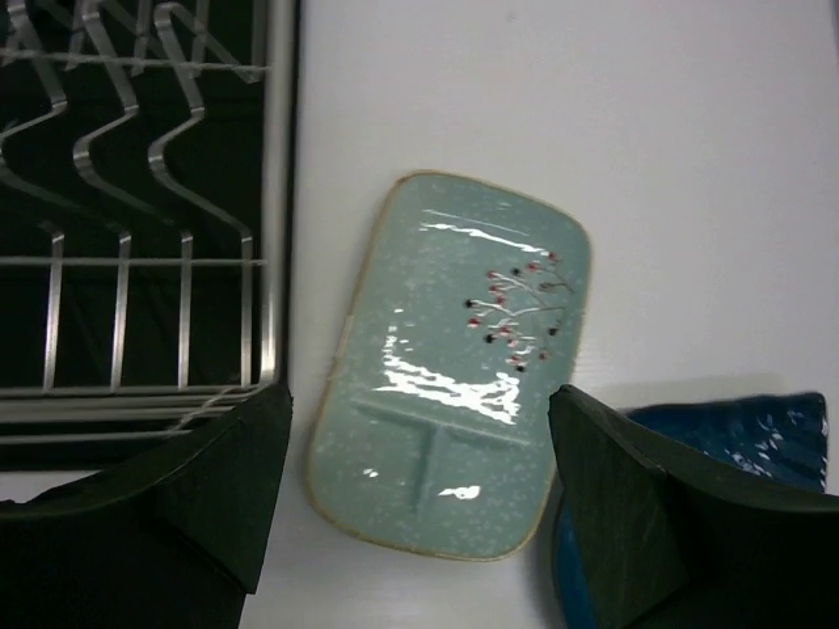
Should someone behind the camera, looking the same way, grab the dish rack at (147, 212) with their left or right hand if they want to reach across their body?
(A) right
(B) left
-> (A) right
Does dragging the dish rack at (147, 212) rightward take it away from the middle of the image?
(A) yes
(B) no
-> (B) no
